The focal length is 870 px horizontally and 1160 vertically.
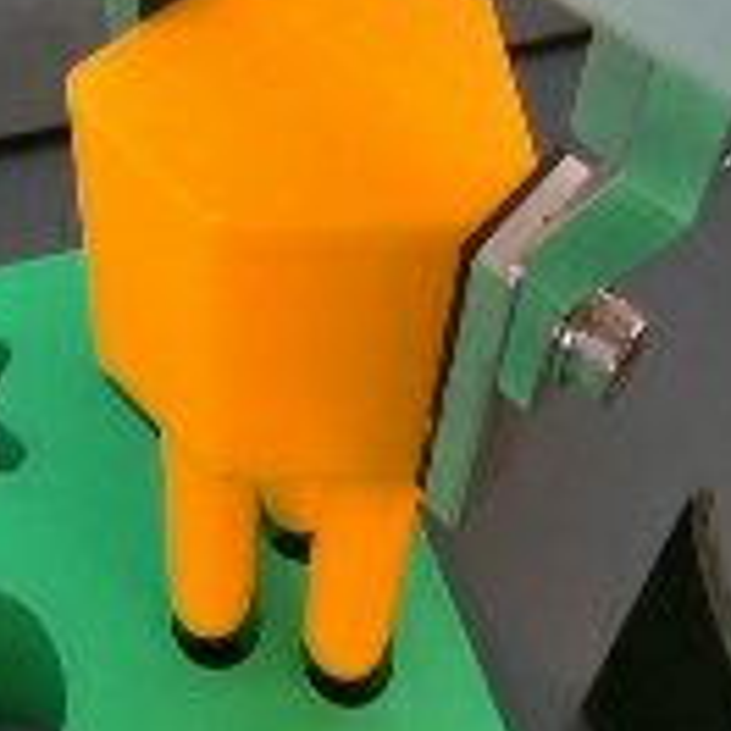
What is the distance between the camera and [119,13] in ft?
0.453

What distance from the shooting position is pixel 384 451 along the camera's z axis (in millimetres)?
136

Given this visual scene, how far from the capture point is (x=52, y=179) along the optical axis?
14.24 inches

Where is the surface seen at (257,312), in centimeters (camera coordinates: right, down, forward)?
(-1.5, -0.5, 12.0)

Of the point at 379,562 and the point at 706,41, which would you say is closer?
the point at 706,41

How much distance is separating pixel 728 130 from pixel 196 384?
0.237 feet

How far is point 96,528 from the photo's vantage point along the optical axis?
211 mm

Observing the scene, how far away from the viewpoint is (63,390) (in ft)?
0.771

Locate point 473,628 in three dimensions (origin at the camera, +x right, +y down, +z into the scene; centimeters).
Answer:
(3.4, 6.2, 27.3)

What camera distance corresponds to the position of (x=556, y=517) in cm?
30.1

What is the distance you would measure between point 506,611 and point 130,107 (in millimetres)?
193

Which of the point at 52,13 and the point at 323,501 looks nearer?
the point at 323,501

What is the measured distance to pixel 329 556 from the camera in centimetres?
16.6

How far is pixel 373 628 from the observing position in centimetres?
17.6

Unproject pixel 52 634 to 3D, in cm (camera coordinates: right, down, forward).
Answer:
(-7.3, 4.7, 19.4)

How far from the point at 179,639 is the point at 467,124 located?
11.6 cm

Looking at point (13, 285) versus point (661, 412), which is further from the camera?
point (661, 412)

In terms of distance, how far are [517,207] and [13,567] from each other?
14.5 centimetres

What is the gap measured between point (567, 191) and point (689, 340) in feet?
0.866

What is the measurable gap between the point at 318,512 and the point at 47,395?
4.15 inches

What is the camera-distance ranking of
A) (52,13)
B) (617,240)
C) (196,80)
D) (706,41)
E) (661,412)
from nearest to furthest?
(706,41), (617,240), (196,80), (661,412), (52,13)

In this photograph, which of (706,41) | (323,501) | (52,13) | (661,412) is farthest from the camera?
(52,13)

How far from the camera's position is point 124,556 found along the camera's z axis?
0.683 ft
